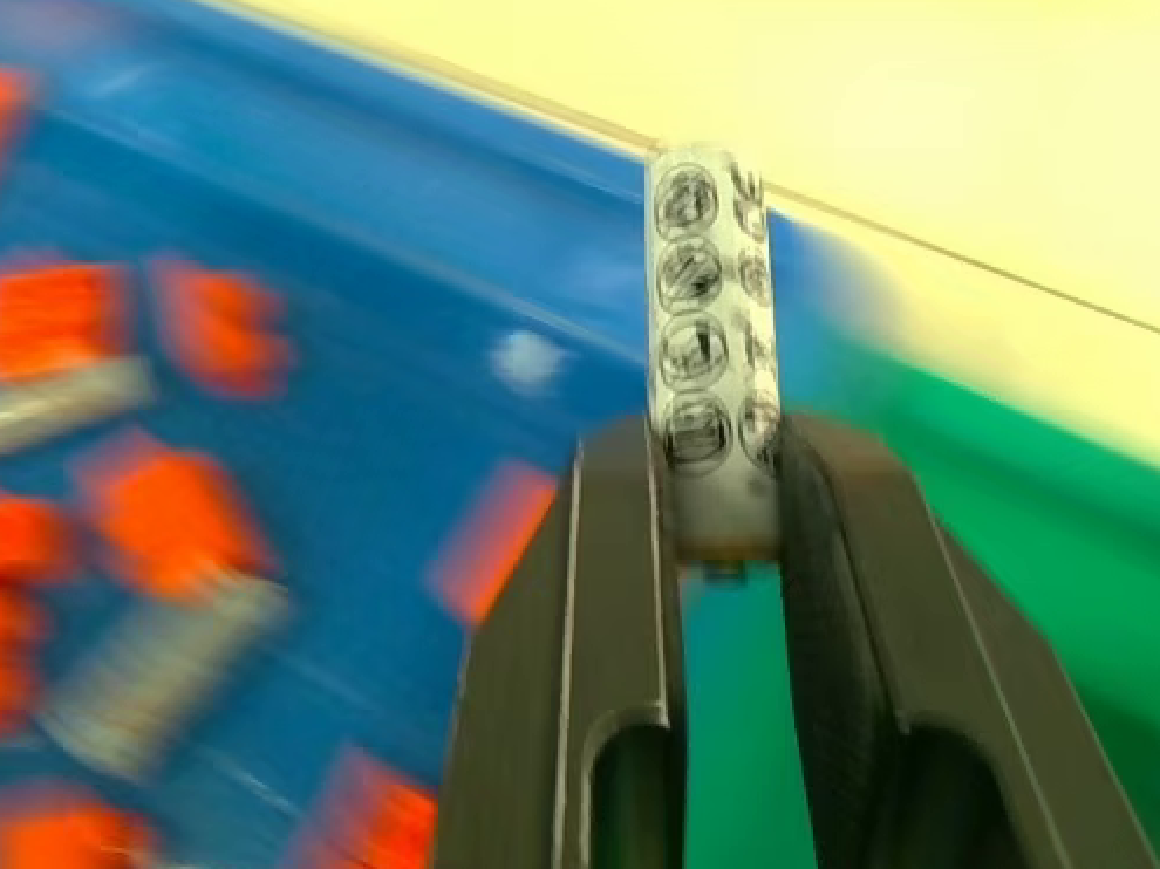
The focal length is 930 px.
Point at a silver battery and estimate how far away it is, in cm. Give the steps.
Location: (715, 378)
Edges: (649, 357), (773, 354)
Span in pixels = √((773 − 649)² + (357 − 354)²) = 124 px
Actual span ≈ 1.3 cm
Depth = focal length × actual span ÷ span in pixels = 930 × 1.3 ÷ 124 = 9.8 cm
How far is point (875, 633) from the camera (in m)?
0.062
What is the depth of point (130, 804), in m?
0.179
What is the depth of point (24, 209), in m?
0.253
